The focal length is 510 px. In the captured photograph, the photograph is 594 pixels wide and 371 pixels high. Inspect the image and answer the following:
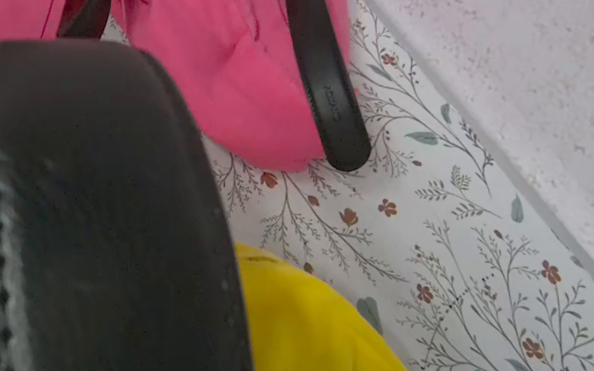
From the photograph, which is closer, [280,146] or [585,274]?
[280,146]

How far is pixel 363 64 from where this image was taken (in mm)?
581

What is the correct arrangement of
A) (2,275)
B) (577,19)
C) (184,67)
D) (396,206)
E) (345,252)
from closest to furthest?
(2,275) < (184,67) < (345,252) < (396,206) < (577,19)

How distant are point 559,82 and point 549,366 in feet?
0.80

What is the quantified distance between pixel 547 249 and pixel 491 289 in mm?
78

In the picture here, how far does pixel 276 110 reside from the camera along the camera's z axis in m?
0.44

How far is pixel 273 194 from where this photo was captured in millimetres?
456

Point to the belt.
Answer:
[112,302]

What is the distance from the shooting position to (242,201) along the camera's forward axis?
1.443ft

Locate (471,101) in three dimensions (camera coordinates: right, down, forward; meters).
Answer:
(0.168, -0.082, 0.610)

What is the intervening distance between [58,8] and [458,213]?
15.81 inches

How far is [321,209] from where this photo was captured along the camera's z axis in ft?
1.54

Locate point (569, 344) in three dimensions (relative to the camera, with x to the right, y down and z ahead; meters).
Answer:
(0.208, 0.122, 0.496)

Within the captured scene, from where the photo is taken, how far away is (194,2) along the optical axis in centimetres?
42.7

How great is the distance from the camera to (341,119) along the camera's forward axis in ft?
1.43

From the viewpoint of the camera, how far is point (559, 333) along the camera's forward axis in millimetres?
498

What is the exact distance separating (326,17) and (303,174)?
0.416ft
